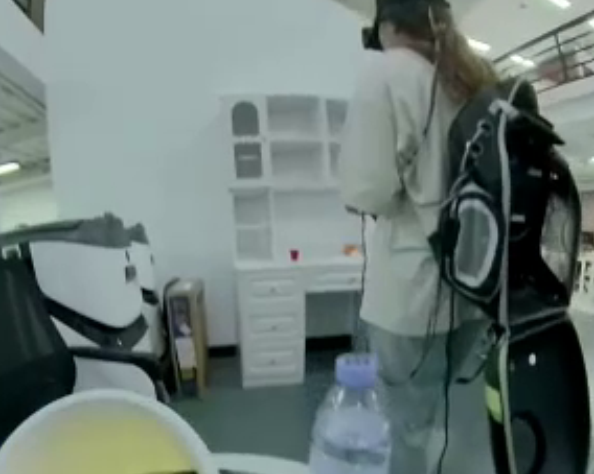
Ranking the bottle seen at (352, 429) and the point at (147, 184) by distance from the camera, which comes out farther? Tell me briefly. The point at (147, 184) is further.
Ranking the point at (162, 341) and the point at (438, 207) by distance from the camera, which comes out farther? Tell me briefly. The point at (162, 341) is further.
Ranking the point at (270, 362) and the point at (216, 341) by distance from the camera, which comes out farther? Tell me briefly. The point at (216, 341) is further.
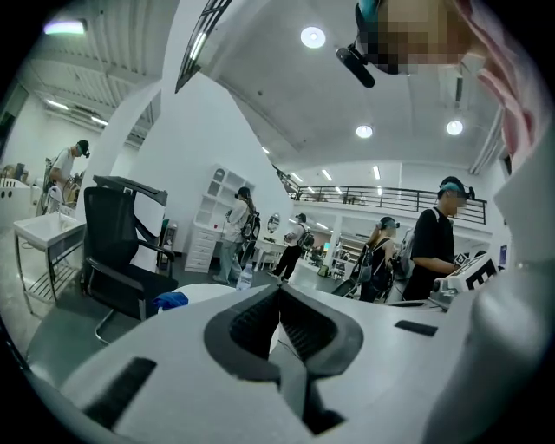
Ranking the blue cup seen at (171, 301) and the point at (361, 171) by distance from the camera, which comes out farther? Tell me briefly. The point at (361, 171) is further.
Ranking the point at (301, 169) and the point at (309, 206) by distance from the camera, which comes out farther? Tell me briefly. The point at (301, 169) is further.
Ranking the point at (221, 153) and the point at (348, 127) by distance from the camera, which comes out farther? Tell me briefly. The point at (348, 127) is further.
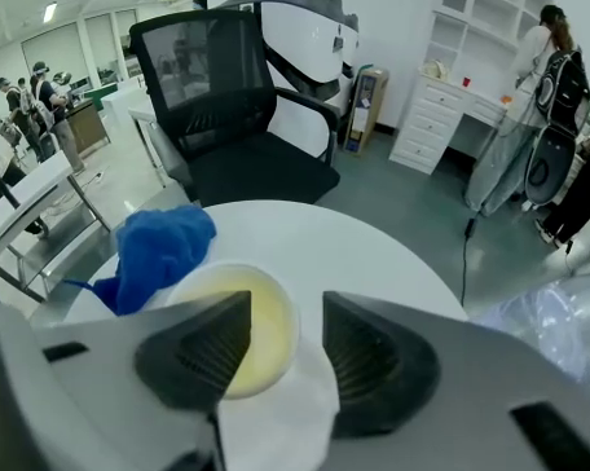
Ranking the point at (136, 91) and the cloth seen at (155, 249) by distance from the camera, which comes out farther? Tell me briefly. The point at (136, 91) is further.
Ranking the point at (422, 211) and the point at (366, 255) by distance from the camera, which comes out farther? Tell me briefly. The point at (422, 211) is further.
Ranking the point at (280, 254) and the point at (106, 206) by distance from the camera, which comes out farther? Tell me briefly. The point at (106, 206) is further.
